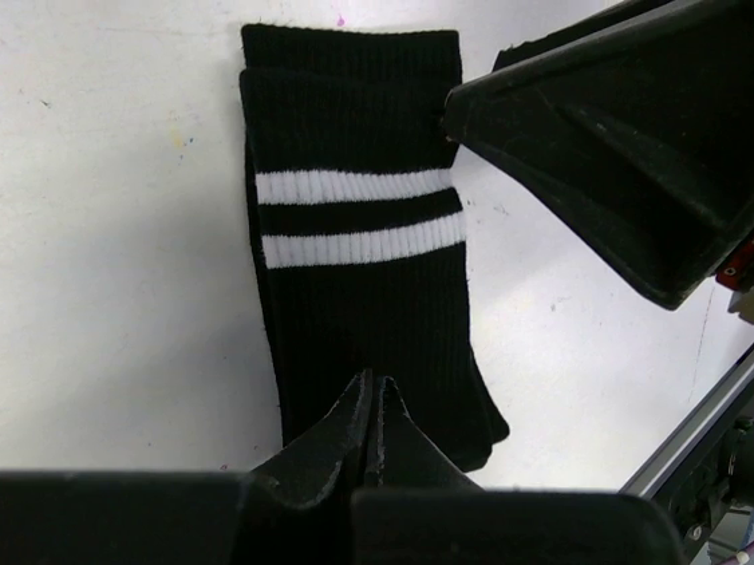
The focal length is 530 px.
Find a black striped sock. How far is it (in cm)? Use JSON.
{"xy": [360, 268], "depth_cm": 16.6}
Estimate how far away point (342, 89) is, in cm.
15.6
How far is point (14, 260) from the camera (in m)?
0.135
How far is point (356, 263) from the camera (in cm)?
16.5
